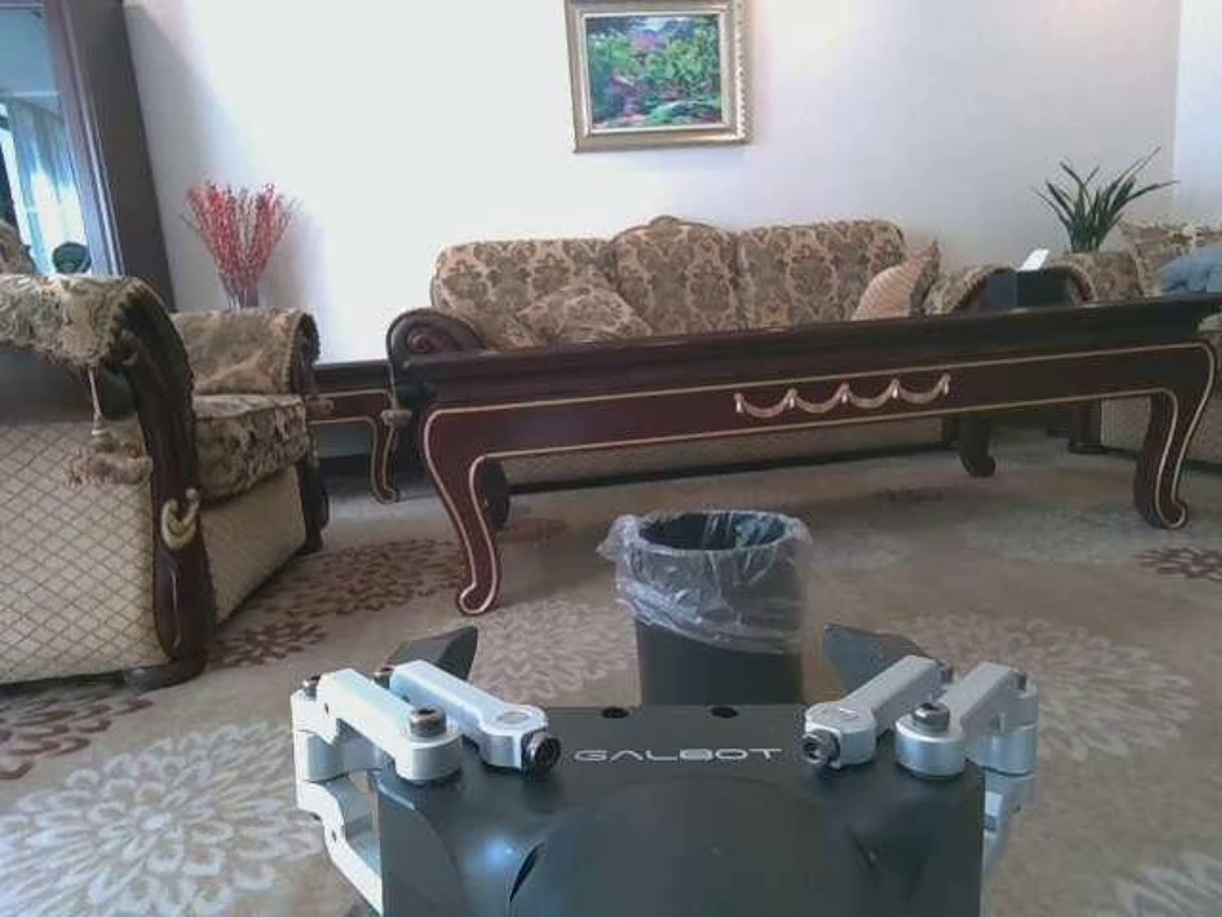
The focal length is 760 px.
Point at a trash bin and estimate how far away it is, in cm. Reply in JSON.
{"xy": [711, 583], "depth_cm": 85.4}
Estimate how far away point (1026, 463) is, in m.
2.49
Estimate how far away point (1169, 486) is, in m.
1.64
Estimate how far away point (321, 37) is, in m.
3.17
